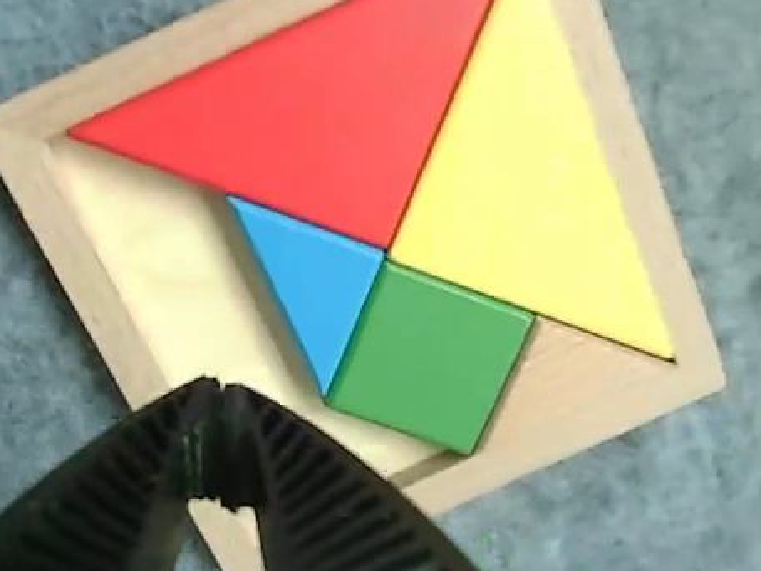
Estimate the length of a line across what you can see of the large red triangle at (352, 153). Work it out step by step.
Real size: about 4.6 cm
Opposite edges: (292, 25), (392, 239)
Size in the image = sqrt((392 - 292)^2 + (239 - 25)^2) = 236 px
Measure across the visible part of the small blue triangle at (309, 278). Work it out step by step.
Real size: about 2.2 cm
Opposite edges: (275, 295), (373, 248)
Size in the image = sqrt((373 - 275)^2 + (295 - 248)^2) = 109 px
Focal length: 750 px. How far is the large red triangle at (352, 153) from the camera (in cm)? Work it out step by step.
Depth = focal length * real size / size in the image = 750 * 4.6 / 236 = 14.6 cm
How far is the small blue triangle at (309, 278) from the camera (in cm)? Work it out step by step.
Depth = focal length * real size / size in the image = 750 * 2.2 / 109 = 15.1 cm
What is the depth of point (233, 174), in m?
0.149
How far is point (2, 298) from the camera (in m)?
0.161
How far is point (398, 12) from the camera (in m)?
0.145
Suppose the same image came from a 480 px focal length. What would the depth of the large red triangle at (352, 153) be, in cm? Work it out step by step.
Depth = focal length * real size / size in the image = 480 * 4.6 / 236 = 9.4 cm
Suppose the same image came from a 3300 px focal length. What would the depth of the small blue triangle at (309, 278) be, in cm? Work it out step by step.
Depth = focal length * real size / size in the image = 3300 * 2.2 / 109 = 66.6 cm
